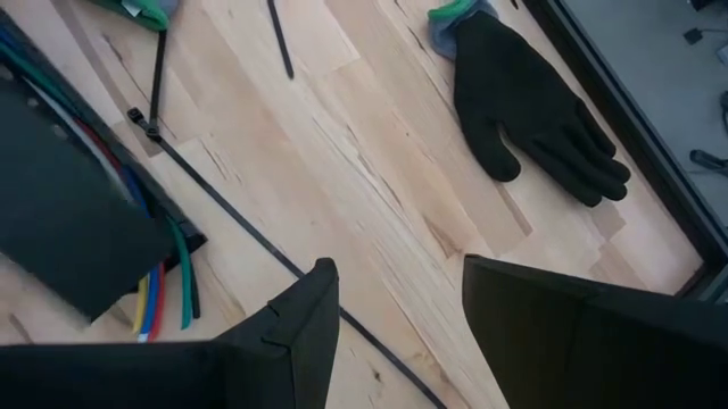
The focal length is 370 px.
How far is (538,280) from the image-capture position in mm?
73

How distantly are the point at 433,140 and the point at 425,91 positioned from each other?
44mm

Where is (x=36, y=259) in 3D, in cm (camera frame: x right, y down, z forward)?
(-13.6, 2.2, 15.1)

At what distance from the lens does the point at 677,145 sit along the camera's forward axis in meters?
1.593

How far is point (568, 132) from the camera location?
31.3cm

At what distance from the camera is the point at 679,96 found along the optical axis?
5.432 ft

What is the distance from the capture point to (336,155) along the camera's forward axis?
27.9cm

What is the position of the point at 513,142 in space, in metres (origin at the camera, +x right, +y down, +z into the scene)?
(0.126, -0.055, 0.313)

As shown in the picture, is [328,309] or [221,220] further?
[221,220]

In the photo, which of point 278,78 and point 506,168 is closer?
point 278,78

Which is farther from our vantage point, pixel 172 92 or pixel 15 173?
pixel 172 92

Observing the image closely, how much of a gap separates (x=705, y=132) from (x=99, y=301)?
2.256 meters

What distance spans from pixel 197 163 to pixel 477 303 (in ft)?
0.720

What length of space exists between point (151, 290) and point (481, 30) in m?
0.322

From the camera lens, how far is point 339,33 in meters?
0.301

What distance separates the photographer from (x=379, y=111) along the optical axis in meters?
0.295

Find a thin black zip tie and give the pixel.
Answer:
(237, 215)

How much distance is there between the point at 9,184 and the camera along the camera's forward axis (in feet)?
0.484
